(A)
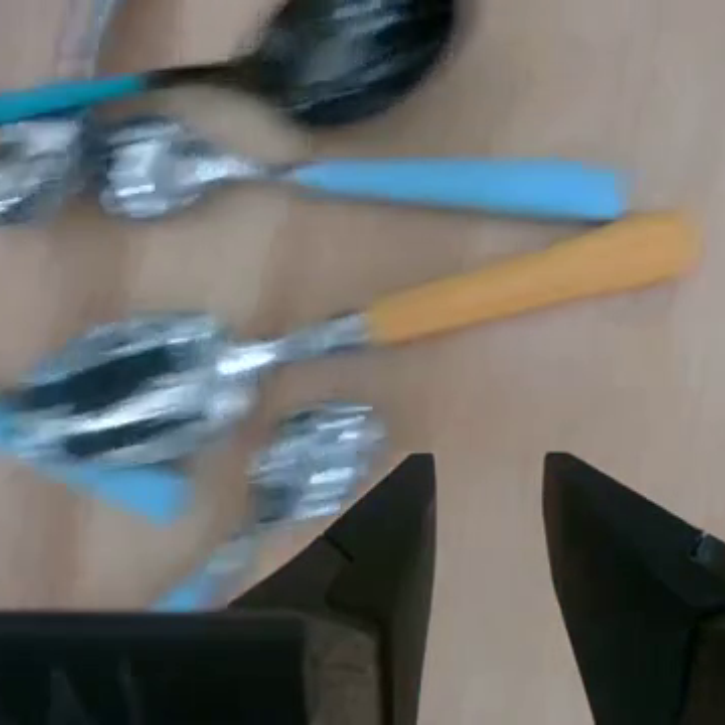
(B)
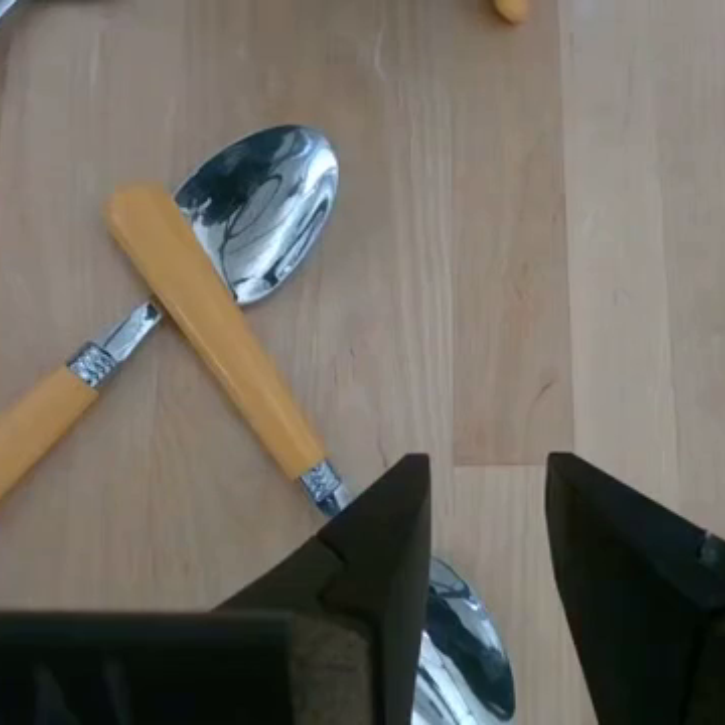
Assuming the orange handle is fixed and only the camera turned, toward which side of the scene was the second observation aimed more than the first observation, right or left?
right
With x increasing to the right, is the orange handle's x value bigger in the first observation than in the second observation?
yes
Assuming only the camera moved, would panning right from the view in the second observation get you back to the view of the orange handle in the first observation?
no
